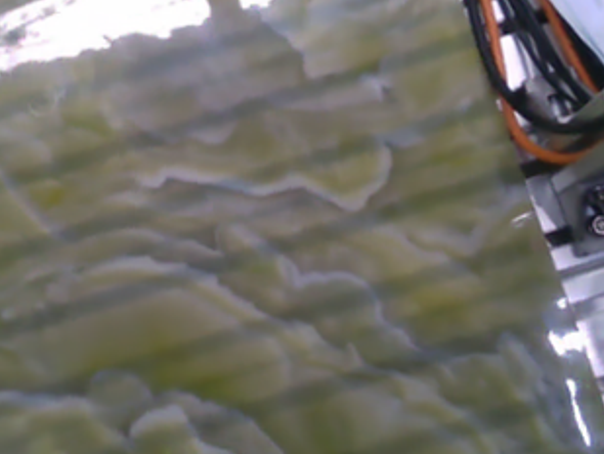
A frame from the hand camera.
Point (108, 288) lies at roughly 18.6 inches from the camera.
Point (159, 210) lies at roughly 18.8 inches from the camera.
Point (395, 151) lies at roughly 19.1 inches from the camera.
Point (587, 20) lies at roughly 19.3 inches from the camera.
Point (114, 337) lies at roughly 18.4 inches from the camera.
